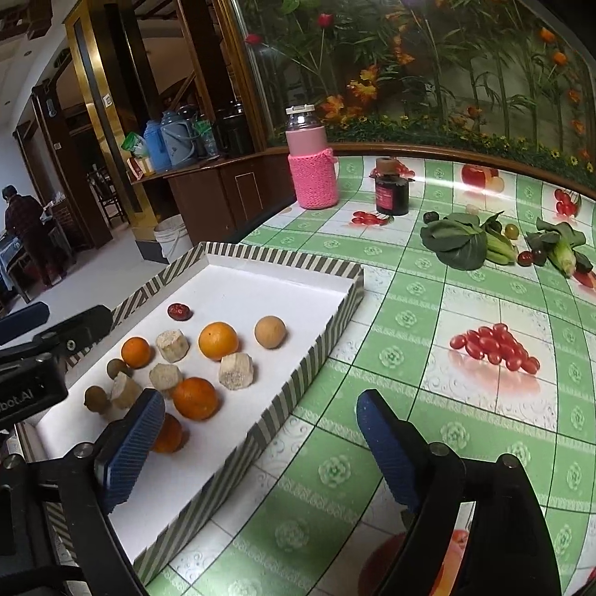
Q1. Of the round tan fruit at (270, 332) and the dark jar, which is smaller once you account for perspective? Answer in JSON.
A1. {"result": "round tan fruit"}

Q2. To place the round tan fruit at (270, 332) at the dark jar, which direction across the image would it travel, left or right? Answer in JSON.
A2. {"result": "right"}

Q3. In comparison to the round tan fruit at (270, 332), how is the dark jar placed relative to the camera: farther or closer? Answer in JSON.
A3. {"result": "farther"}

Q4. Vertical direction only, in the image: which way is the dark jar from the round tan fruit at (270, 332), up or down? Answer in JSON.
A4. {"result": "up"}

